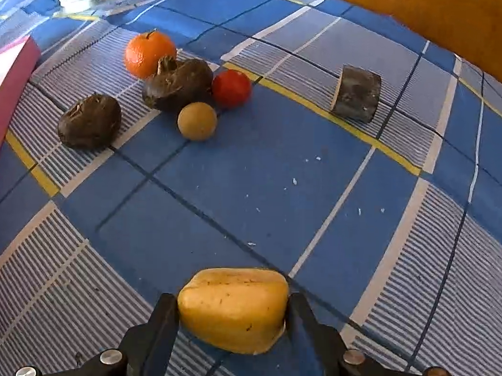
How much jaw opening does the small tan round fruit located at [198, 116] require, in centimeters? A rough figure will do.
About 2 centimeters across.

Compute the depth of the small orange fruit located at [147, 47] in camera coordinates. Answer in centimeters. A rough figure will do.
That's 18 centimeters.

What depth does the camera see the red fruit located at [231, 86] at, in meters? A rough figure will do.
0.17 meters from the camera.

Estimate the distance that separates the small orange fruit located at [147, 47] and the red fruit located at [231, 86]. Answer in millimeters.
Close to 70 millimeters.

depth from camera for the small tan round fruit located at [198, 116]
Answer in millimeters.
Approximately 163 millimeters.

